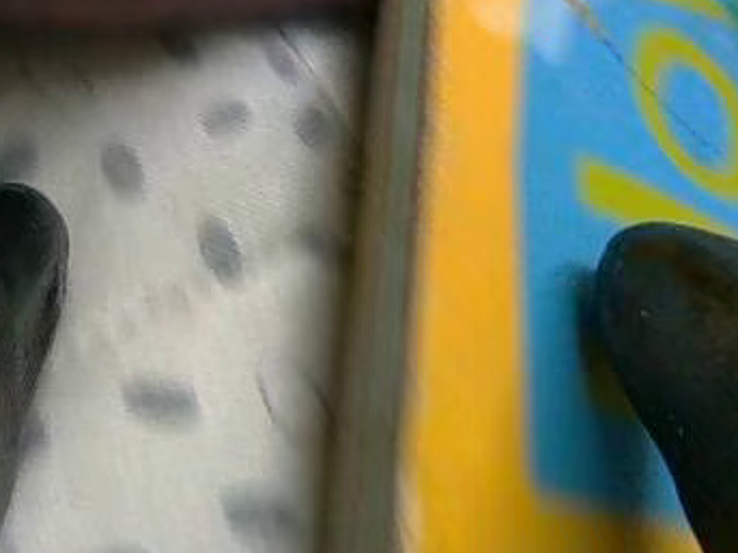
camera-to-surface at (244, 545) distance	9.8 cm
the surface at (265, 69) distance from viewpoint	13.1 cm
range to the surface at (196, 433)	10.3 cm
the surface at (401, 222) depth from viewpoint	10.5 cm
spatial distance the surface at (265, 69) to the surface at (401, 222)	4.1 cm
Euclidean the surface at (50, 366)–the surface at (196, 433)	1.9 cm
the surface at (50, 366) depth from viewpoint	9.9 cm
